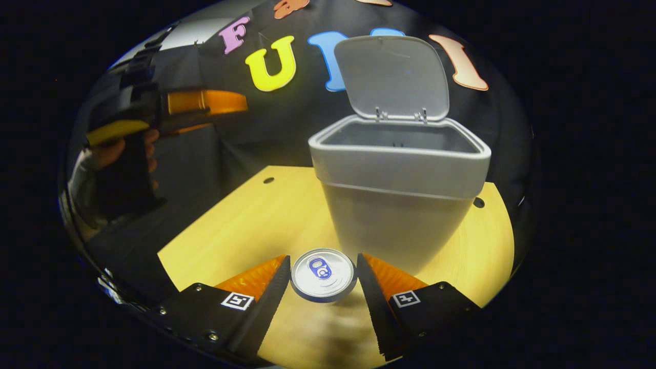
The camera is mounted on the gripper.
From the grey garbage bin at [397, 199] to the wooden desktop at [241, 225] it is 18.7in.
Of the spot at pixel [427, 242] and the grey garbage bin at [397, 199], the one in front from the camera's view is the grey garbage bin at [397, 199].
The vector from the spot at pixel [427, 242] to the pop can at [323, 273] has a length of 5.4in.
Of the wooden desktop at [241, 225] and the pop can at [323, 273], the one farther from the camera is the wooden desktop.
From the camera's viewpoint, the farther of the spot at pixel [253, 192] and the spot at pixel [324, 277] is the spot at pixel [253, 192].
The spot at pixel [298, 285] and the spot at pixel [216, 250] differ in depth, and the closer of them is the spot at pixel [298, 285].
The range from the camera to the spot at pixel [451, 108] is 13.4in.
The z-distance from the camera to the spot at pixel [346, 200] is 6.8in.
